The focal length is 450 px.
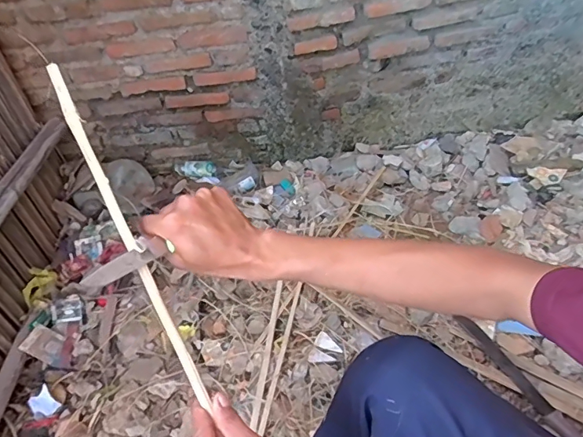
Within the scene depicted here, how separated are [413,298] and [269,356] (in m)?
0.775

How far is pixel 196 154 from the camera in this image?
1.709 metres

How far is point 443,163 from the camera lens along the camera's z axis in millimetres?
1675

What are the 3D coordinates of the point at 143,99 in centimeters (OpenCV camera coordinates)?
(-51.8, -42.2, 157.0)

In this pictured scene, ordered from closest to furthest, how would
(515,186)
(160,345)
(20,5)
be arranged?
(160,345) → (20,5) → (515,186)

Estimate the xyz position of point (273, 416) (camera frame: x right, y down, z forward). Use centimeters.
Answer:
(-3.8, 44.7, 104.5)

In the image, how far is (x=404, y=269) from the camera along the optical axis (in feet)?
1.505

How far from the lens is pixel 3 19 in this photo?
4.572 ft

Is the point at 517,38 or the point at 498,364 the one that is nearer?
the point at 498,364

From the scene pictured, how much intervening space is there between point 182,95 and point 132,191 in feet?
1.258

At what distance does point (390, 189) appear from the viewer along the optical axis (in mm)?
1640

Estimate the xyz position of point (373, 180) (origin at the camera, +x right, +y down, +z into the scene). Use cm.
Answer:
(31.0, -14.7, 165.9)

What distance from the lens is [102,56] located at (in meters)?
1.466

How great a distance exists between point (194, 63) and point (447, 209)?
39.13 inches

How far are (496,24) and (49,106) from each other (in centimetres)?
161.4

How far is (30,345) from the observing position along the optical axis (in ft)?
4.060

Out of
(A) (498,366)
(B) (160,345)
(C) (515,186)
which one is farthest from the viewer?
(C) (515,186)

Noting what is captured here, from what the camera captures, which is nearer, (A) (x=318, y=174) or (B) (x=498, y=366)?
(B) (x=498, y=366)

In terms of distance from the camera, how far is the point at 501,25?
1527 millimetres

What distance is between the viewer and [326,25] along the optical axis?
143.1cm

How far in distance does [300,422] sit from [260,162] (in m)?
0.987

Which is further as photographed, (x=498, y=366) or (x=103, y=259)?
(x=103, y=259)

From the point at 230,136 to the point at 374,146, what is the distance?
1.847 feet
